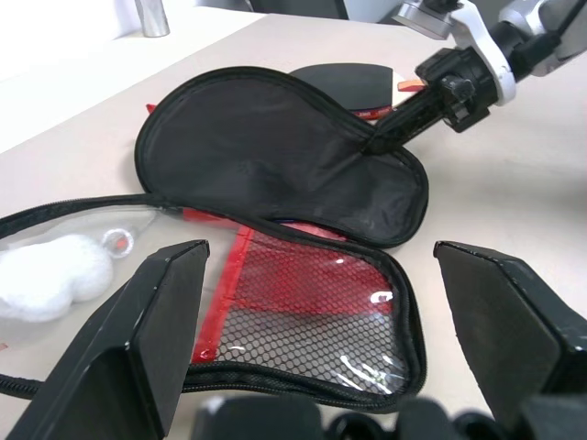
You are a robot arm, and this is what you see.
What's the camera's distance to the surface at (50, 300)? Roughly is fine. Answer: 22 cm
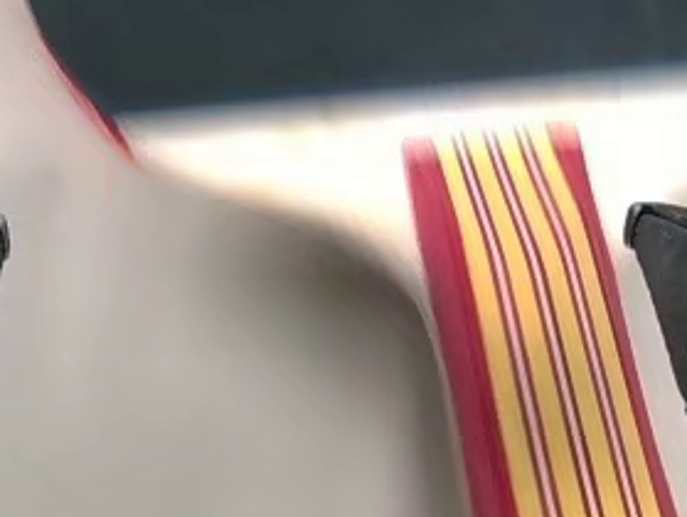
What's the camera's distance to the surface at (491, 77)? Roughly is fine. Answer: 15 cm
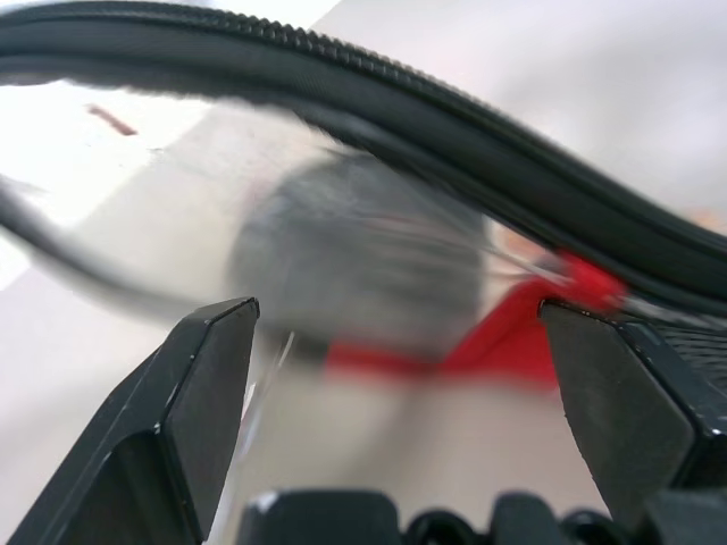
What's the camera's distance to the surface at (563, 234)? Roughly is fine. Answer: 9 cm
